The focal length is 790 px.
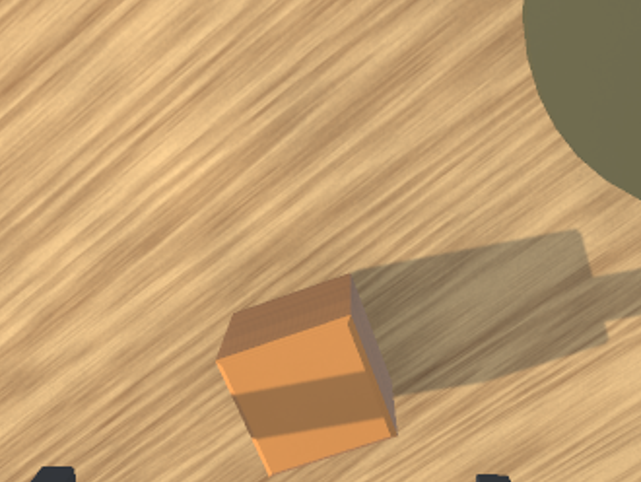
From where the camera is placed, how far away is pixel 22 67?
163 mm

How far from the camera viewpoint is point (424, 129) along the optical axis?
0.163 metres

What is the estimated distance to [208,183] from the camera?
0.551 ft

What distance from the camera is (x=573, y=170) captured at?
6.48 inches

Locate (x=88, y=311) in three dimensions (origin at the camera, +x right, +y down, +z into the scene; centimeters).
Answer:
(-5.1, 1.6, 17.7)

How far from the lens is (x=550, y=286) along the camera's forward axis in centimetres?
17.2

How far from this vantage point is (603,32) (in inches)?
6.04

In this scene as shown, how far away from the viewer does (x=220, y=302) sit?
0.175 meters

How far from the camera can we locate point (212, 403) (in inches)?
7.16

